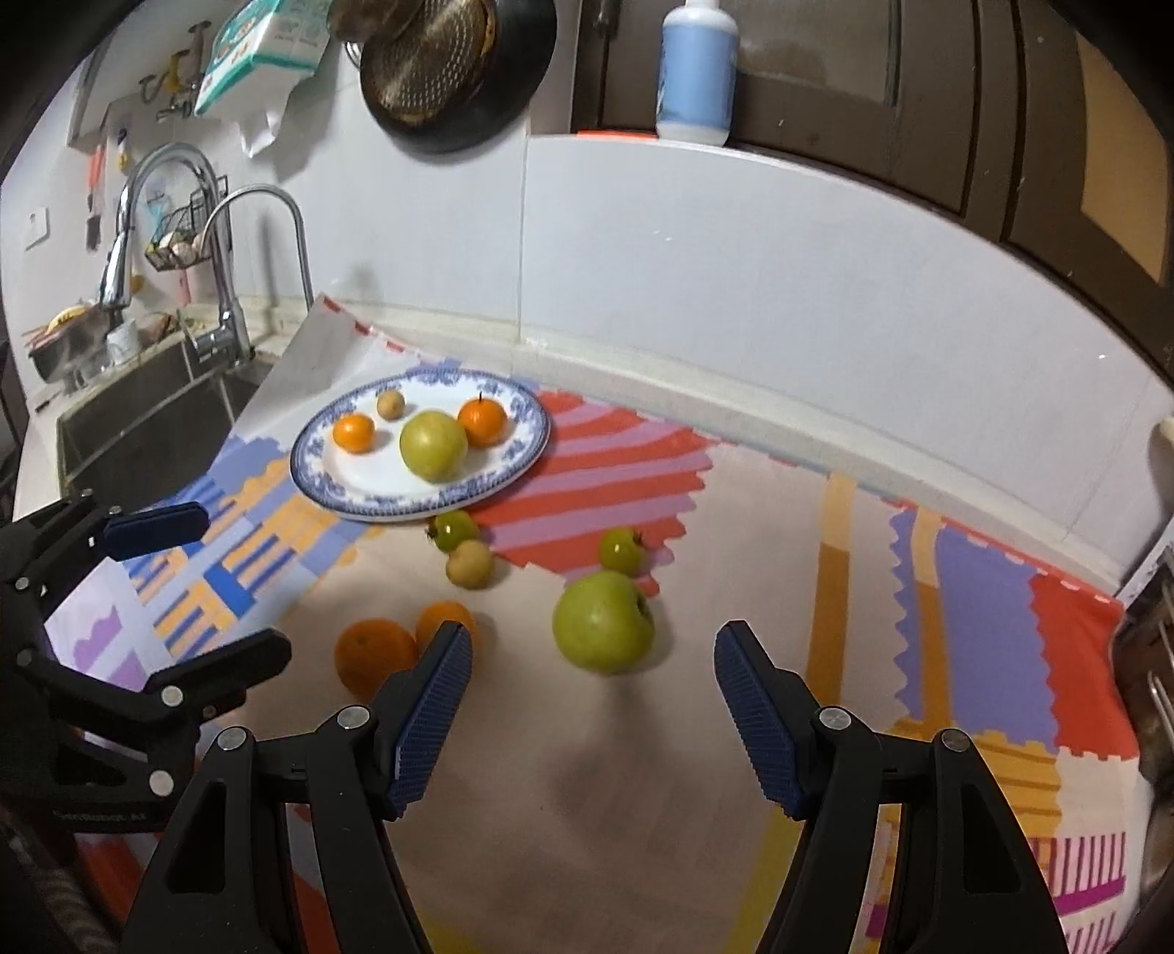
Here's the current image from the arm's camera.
Width of the tan fruit please. (Unit: centimeters) Round it. Number only. 3
For this photo, is the blue-rimmed white plate or the tan fruit closer to the camera? tan fruit
whats closer to the camera the curved tap or the green apple green apple
Estimate the distance that separates the blue-rimmed white plate at (525, 458) and the tan fruit at (469, 563). (Unit: centimeters) Round it. Number only. 11
